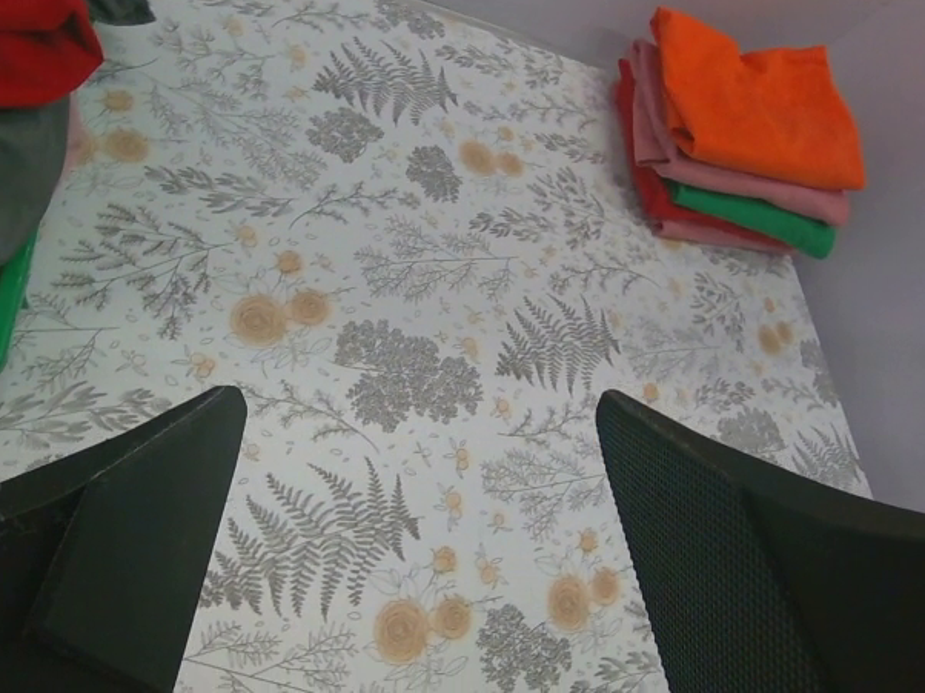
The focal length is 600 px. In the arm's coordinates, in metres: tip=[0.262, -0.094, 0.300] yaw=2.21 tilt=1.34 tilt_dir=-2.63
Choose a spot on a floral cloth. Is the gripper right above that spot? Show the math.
Floral cloth: at (349, 205)
Going straight down, the gripper lands at: (205, 523)
Gap right in the picture: about 0.076 m
Gap up in the picture: about 0.262 m
Picture right, in the arm's axes = (cos(yaw), sin(yaw)) = (cos(2.21), sin(2.21)) = (-0.597, 0.803)
Picture up, in the arm's axes = (-sin(yaw), cos(yaw)) = (-0.803, -0.597)
Move = gap right * picture right + gap up * picture up = 0.076 * (-0.597, 0.803) + 0.262 * (-0.803, -0.597) = (-0.256, -0.095) m
New position = tip + move = (0.262, -0.094) + (-0.256, -0.095) = (0.006, -0.189) m
Distance to move = sqrt((-0.256)^2 + (-0.095)^2) = 0.273 m
Lined up (within 0.02 m)? 0.273 >= 0.02, so no
